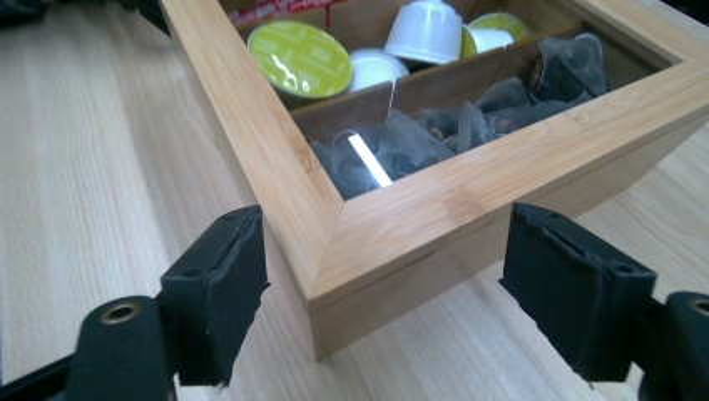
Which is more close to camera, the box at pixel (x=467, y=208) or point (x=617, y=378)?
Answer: Point (x=617, y=378).
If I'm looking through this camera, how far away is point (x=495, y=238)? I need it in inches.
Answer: 5.8 inches.
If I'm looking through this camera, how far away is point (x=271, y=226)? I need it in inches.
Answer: 4.3 inches.
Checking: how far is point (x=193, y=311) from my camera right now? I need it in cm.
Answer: 6.4 centimeters.
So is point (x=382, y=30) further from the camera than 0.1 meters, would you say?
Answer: Yes.
